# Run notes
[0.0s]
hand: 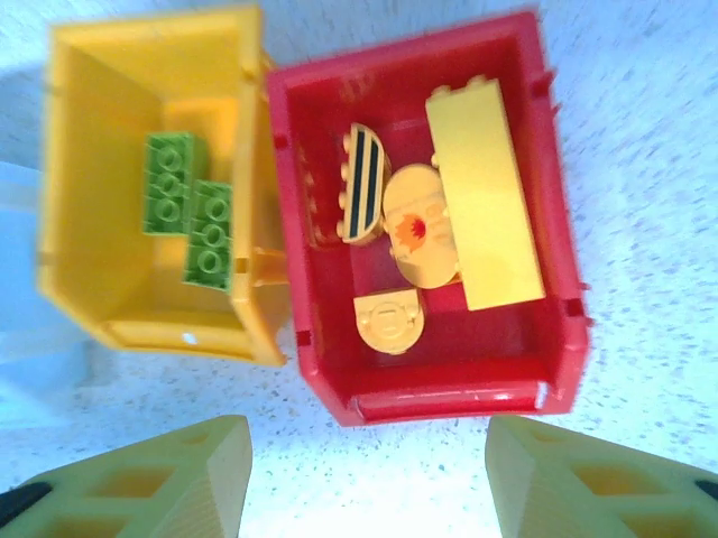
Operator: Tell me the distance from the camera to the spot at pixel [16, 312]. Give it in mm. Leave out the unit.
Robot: 267
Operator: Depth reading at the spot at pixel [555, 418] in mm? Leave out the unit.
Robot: 245
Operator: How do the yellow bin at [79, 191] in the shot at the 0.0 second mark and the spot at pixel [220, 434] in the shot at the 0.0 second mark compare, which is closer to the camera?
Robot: spot at pixel [220, 434] in the shot at the 0.0 second mark
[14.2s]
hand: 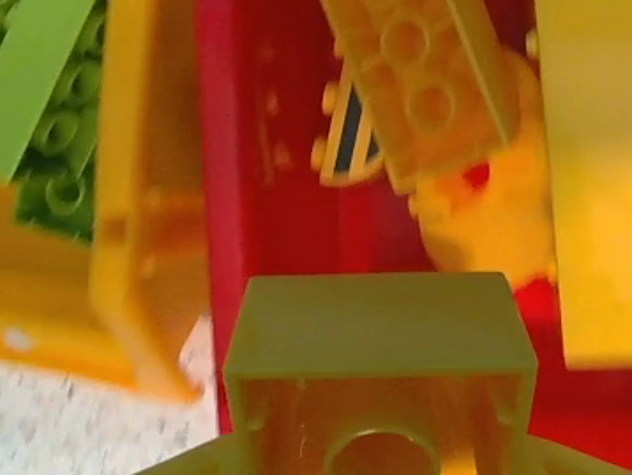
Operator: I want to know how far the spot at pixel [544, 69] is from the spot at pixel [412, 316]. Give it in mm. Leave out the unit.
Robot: 82
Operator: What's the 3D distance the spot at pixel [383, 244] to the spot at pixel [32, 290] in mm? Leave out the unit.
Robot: 115
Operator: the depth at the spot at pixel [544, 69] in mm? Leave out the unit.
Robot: 143
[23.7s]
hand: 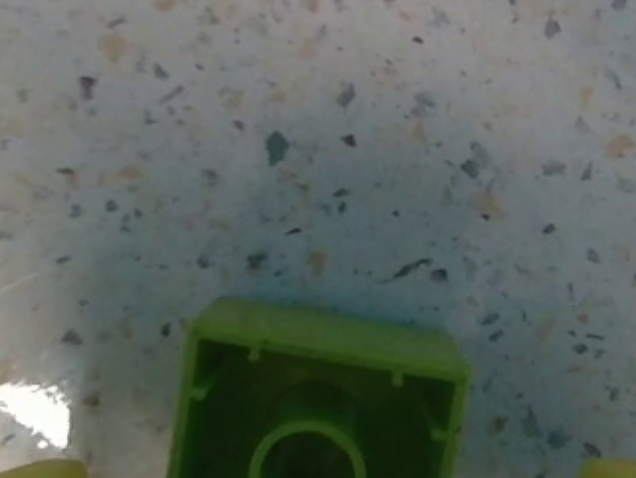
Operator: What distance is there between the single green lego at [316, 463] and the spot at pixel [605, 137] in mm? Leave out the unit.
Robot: 58
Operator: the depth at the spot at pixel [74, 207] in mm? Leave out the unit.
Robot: 109
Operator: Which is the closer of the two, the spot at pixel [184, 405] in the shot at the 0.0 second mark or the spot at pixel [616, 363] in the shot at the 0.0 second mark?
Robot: spot at pixel [616, 363] in the shot at the 0.0 second mark
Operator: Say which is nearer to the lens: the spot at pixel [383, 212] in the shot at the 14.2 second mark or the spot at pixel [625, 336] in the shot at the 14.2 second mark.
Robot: spot at pixel [625, 336] in the shot at the 14.2 second mark
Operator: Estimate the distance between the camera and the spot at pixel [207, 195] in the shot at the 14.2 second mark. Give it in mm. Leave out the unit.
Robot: 152
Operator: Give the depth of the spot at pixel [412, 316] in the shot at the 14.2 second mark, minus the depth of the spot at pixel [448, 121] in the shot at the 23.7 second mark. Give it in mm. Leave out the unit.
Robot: -21
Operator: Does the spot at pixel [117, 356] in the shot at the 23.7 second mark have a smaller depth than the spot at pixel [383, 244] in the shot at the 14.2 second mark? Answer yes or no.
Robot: yes
